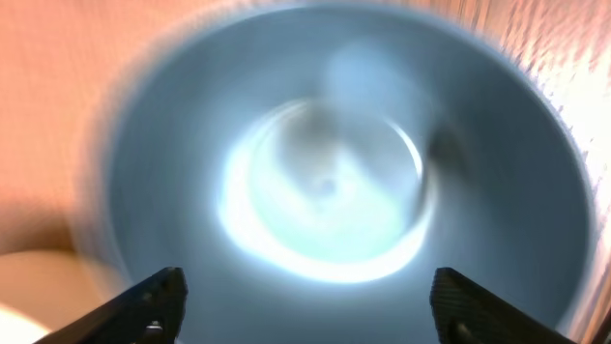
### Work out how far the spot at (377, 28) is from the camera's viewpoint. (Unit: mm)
128 mm

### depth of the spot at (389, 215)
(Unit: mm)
166 mm

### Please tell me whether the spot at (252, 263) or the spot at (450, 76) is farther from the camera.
the spot at (252, 263)

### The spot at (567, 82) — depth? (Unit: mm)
130 mm

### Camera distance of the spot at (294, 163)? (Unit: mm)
162 mm

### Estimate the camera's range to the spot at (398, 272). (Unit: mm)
178 mm

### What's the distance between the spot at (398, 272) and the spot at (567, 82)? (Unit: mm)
120 mm

